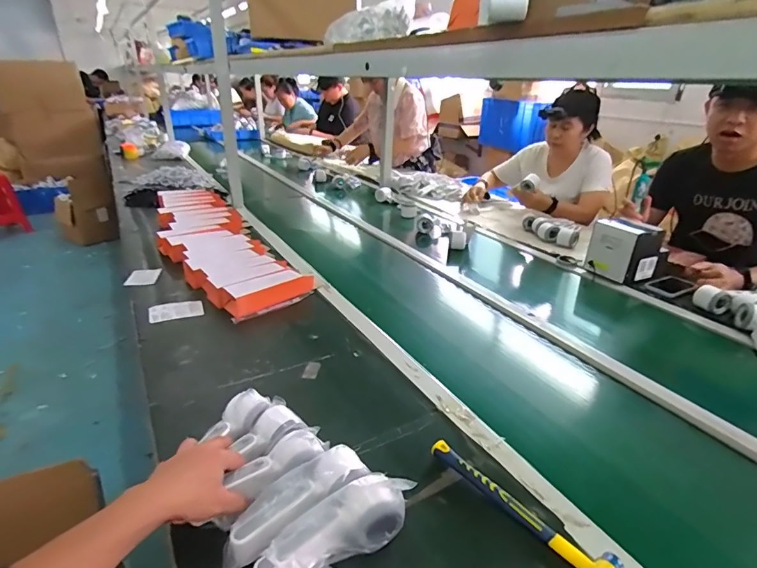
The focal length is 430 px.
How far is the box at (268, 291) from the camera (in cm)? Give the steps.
Opposite edges: (223, 307), (314, 281)
Real size ≈ 22.2 cm
Apparent size = √((314 - 223)² + (307 - 281)²) = 95 px
Distance from the camera = focal length × real size / apparent size = 430 × 22.2 / 95 = 100.5 cm
